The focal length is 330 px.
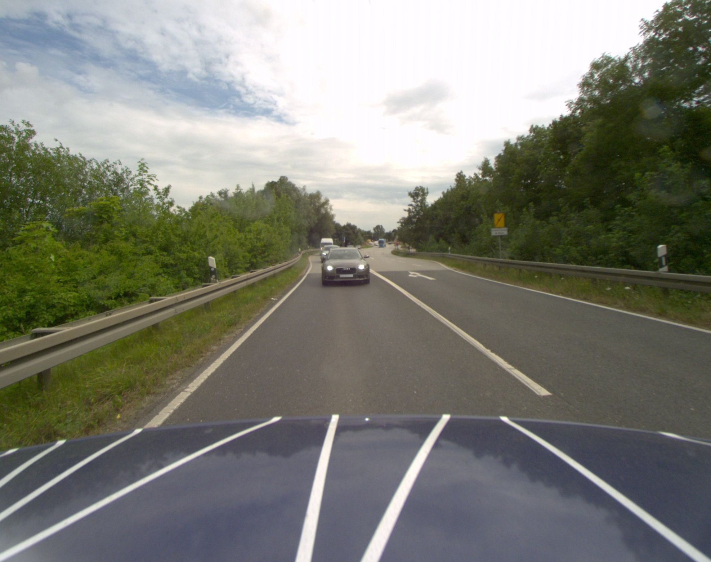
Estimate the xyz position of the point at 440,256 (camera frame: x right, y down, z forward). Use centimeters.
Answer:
(871, -263, 3470)

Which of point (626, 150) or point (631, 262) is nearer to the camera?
point (631, 262)

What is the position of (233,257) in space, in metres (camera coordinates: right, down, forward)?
(-5.12, -1.01, 13.25)

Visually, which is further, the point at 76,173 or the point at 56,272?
the point at 76,173

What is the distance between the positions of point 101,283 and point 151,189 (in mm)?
4354

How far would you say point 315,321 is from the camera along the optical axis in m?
7.36

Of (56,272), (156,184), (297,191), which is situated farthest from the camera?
(297,191)

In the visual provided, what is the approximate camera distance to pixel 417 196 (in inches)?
2062

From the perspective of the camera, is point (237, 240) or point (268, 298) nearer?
point (268, 298)

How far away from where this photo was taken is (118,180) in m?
11.9

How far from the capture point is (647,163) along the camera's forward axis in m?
14.1

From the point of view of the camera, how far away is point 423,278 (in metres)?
15.7

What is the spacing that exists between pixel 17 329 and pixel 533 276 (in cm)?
1383

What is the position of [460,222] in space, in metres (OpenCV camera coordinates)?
(13.67, -7.82, 43.69)

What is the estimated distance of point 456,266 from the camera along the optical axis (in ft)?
70.9

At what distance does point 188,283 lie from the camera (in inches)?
369

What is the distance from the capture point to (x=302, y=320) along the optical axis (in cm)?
742

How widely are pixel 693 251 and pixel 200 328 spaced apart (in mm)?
12170

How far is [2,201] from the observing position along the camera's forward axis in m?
8.41

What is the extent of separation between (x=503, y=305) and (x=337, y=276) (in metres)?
5.60

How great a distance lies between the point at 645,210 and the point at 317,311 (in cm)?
1024

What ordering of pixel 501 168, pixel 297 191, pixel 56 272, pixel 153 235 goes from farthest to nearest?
pixel 297 191 → pixel 501 168 → pixel 153 235 → pixel 56 272

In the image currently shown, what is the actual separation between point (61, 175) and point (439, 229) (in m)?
59.5
